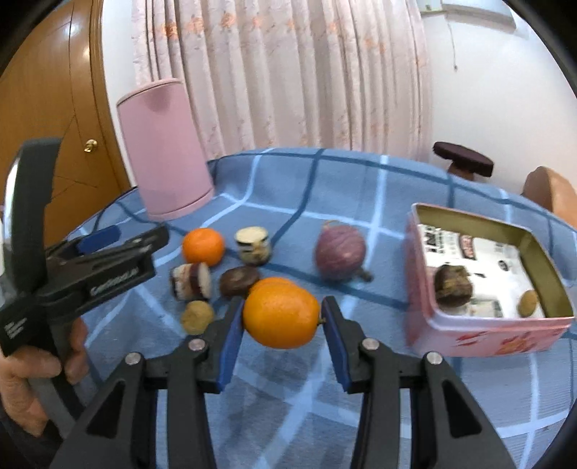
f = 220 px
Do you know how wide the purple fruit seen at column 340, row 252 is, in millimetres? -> 46 millimetres
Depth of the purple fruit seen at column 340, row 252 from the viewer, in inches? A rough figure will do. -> 7 inches
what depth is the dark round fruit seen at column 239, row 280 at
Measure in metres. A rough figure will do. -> 0.18 metres
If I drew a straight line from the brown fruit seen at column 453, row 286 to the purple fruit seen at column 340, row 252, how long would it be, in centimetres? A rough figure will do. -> 10 centimetres
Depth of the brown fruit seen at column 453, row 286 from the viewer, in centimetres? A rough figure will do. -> 14 centimetres
